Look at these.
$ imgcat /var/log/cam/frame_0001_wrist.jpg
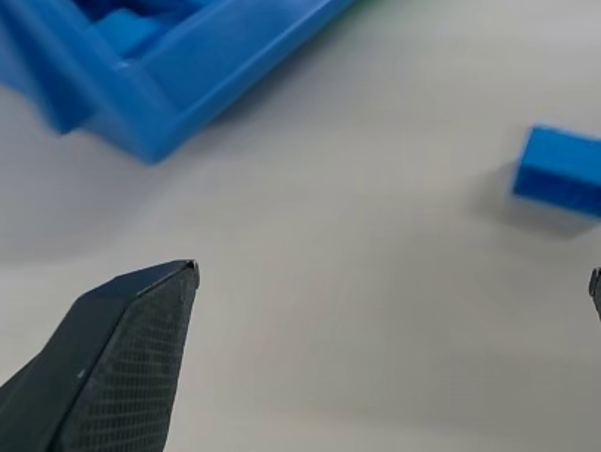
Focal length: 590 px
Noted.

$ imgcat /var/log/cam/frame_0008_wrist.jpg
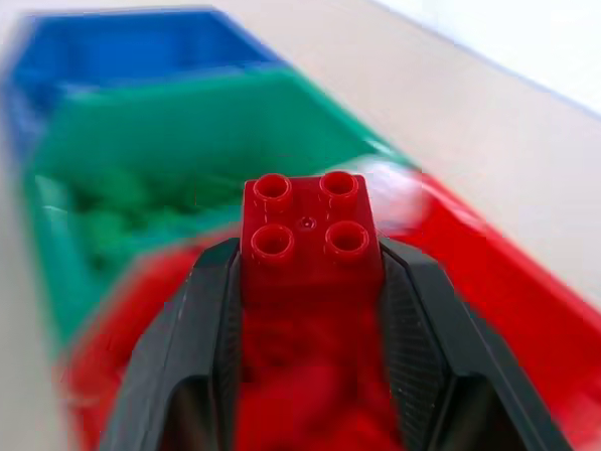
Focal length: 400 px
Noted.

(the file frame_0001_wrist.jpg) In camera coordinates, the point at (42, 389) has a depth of 6.4 cm.
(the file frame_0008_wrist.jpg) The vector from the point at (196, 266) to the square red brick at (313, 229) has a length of 2.7 cm.
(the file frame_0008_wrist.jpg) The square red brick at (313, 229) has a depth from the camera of 9.0 cm.
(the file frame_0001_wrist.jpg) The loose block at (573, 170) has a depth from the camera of 17.2 cm.
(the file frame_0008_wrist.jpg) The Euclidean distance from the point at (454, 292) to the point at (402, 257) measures 1.3 cm.
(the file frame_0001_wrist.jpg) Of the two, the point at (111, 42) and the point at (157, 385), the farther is the point at (111, 42).
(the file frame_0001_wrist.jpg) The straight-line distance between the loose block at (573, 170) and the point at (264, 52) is 10.8 cm.
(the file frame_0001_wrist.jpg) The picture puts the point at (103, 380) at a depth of 6.6 cm.
